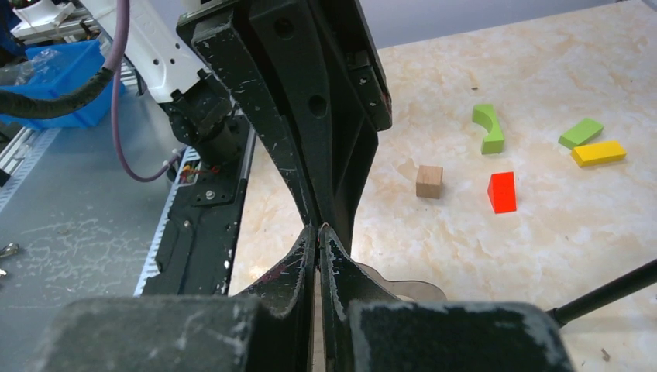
After the yellow block at (594, 154) and the wooden cube at (430, 173) trade places, the yellow block at (594, 154) ends up on which side of where it started in the image, left or right?

left

Which way should the camera pan to bring the yellow block at (594, 154) to the centre of the view, left or right?

right

